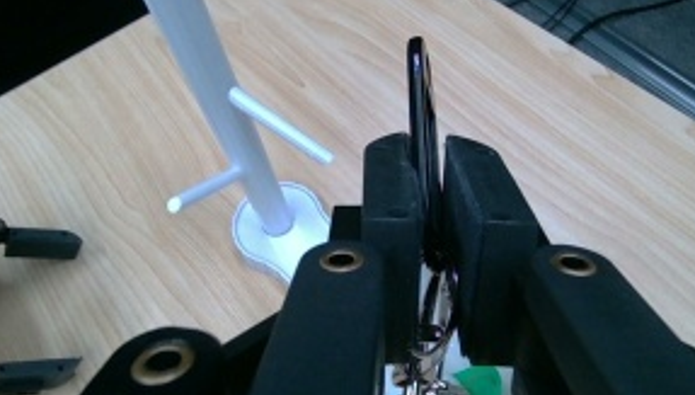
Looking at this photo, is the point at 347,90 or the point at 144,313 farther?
the point at 347,90

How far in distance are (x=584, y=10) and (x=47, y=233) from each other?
53.47 inches

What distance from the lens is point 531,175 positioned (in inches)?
13.58

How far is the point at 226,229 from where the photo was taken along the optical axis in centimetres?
35.7

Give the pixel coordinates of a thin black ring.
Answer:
[417,115]

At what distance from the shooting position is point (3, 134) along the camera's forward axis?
16.90 inches

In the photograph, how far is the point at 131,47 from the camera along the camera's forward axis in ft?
1.516

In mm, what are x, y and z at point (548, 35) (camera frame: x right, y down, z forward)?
(162, -130, 405)

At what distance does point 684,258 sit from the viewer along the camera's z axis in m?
0.302

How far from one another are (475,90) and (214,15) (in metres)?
0.244

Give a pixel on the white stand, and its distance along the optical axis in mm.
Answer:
[190, 42], 201 mm

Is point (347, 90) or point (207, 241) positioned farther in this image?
point (347, 90)

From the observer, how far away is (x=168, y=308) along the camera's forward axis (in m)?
0.335

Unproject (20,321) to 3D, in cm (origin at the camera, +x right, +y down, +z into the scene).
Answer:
(-20.2, 7.6, 34.6)

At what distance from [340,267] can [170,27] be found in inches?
6.11

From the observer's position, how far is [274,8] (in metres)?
0.464

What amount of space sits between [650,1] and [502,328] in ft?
5.012

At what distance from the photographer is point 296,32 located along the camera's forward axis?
0.445m
